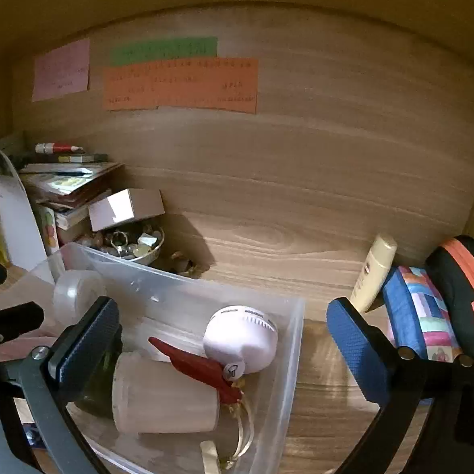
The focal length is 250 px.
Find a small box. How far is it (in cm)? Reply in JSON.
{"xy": [125, 209], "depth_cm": 26.5}
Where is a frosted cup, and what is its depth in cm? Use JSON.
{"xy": [165, 398], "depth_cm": 12.9}
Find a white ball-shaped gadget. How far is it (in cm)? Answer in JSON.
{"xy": [246, 338], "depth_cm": 17.6}
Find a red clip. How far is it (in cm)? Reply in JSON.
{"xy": [197, 366], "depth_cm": 14.5}
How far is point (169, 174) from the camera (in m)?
0.31
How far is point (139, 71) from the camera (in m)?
0.26
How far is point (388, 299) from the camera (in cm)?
23.4
